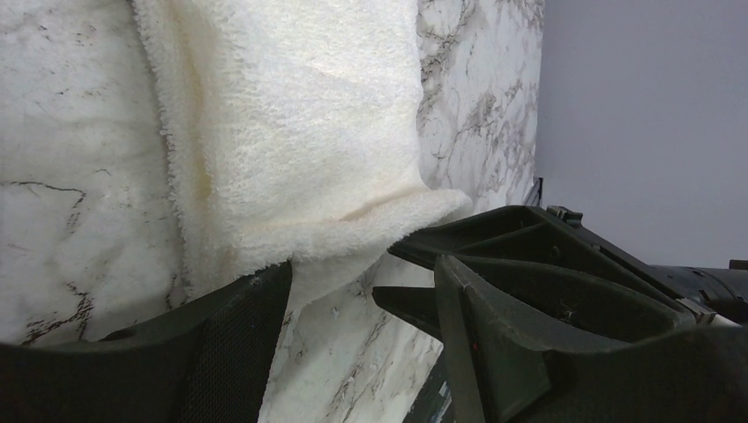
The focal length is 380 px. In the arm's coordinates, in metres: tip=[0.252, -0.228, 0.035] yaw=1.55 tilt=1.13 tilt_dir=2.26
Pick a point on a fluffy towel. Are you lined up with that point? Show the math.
Fluffy towel: at (289, 74)
Going straight down, the gripper lands at: (329, 257)
Error right in the picture ≈ -0.011 m
Error up in the picture ≈ 0.070 m
Picture right, in the arm's axes = (cos(yaw), sin(yaw)) = (cos(1.55), sin(1.55)) = (0.021, 1.000)
Picture up, in the arm's axes = (-sin(yaw), cos(yaw)) = (-1.000, 0.021)
Move = error right × picture right + error up × picture up = -0.011 × (0.021, 1.000) + 0.070 × (-1.000, 0.021) = (-0.070, -0.010) m
Target = tip + move = (0.252, -0.228) + (-0.070, -0.010) = (0.182, -0.238) m
Distance to move = √((-0.070)² + (-0.010)²) = 0.071 m
Lined up (within 0.02 m)? 0.071 ≥ 0.02, so no
